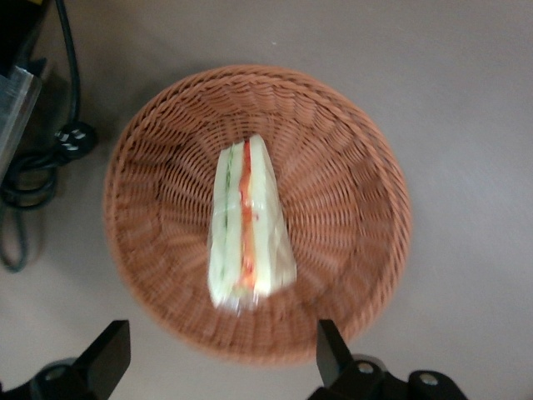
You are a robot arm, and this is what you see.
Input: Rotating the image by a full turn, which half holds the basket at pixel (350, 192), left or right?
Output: right
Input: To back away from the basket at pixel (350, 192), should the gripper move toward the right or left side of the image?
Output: left
